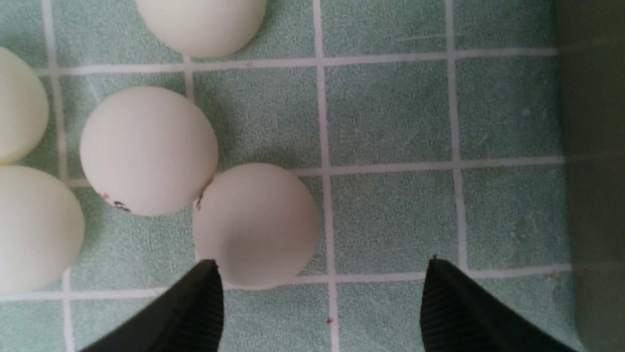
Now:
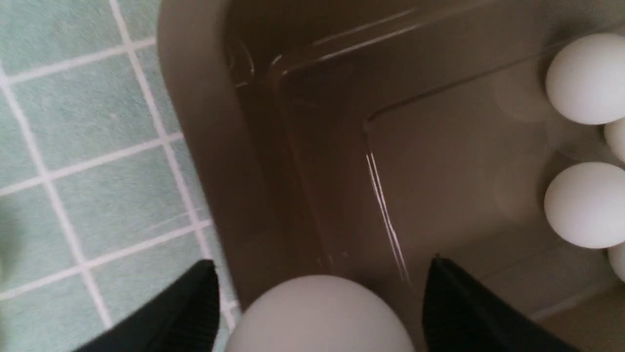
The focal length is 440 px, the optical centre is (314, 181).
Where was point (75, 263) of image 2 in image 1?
[314, 54]
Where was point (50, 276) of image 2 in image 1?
[284, 59]
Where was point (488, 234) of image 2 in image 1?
out of view
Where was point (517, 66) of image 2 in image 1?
out of view
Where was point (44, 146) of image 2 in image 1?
out of view
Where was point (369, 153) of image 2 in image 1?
out of view
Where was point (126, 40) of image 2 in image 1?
out of view
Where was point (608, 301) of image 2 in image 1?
out of view
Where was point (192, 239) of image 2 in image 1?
[441, 71]
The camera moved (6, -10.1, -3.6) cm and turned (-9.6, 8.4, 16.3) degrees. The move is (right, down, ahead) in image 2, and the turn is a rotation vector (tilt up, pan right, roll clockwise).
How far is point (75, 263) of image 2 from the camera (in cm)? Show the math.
Match in image 1: (314, 54)
Lens distortion: small
With the camera's turn undone = (314, 54) rotated by (9.6, -8.4, -16.3) degrees = (198, -18)
Disparity in y = -18 - 263 = -281 px
Pixels from centre = -18 - 181 = -199 px
Depth = (focal length × move down - pixels from centre × move ahead) / disparity = (440 × (-10.1) - (-199) × (-3.6)) / (-281) = (-4444 - 716.4) / (-281) = -5160.4 / (-281) = 18.4 cm
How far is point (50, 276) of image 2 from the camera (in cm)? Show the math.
Match in image 1: (284, 59)
Lens distortion: small
With the camera's turn undone = (284, 59) rotated by (9.6, -8.4, -16.3) degrees = (167, -4)
Disparity in y = -4 - 276 = -280 px
Pixels from centre = -4 - 181 = -185 px
Depth = (focal length × move down - pixels from centre × move ahead) / disparity = (440 × (-10.1) - (-185) × (-3.6)) / (-280) = (-4444 - 666) / (-280) = -5110 / (-280) = 18.2 cm
